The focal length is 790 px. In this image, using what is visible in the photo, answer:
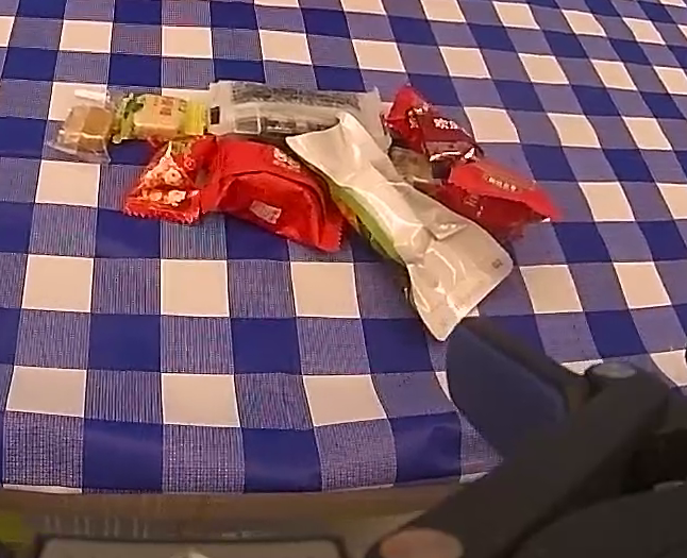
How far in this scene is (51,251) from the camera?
0.321 metres

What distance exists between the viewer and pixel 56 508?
0.259 metres

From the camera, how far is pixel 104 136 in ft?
1.159

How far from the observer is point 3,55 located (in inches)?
14.99

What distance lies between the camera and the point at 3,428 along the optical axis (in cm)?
26.1

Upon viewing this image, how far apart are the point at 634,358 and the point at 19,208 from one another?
0.292 m

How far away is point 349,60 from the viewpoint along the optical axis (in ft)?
1.460

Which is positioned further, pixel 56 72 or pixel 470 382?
pixel 56 72

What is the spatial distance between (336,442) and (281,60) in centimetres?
22.8

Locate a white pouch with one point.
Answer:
(408, 219)

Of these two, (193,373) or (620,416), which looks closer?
(620,416)

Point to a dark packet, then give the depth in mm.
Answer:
(286,107), 375 mm

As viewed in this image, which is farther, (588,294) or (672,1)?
(672,1)

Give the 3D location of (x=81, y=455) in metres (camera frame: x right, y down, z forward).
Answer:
(-0.090, 0.065, 0.267)

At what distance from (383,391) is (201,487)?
85mm

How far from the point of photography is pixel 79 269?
1.051 ft

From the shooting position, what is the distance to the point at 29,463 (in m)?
0.259

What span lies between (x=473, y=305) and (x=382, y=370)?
56 mm

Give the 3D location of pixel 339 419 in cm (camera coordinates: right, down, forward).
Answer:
(0.0, 5.5, 30.8)
